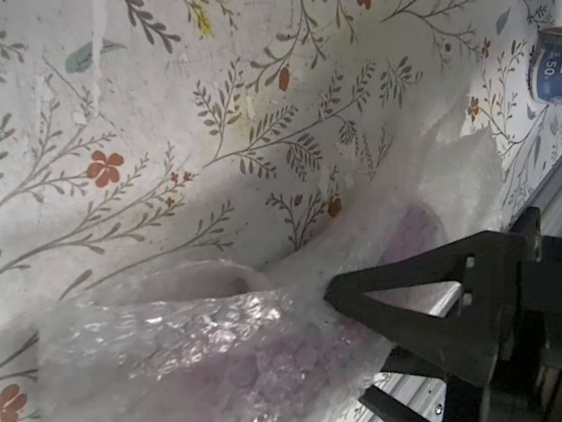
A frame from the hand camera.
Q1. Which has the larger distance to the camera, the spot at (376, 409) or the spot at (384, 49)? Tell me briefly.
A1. The spot at (384, 49), it's more distant.

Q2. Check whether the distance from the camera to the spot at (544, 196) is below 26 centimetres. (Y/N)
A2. N

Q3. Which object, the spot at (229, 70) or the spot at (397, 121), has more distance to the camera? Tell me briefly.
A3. The spot at (397, 121) is farther.

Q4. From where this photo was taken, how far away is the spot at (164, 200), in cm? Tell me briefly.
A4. I'd estimate 21.7 centimetres.

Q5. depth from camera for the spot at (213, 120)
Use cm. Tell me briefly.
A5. Around 22.9 centimetres.

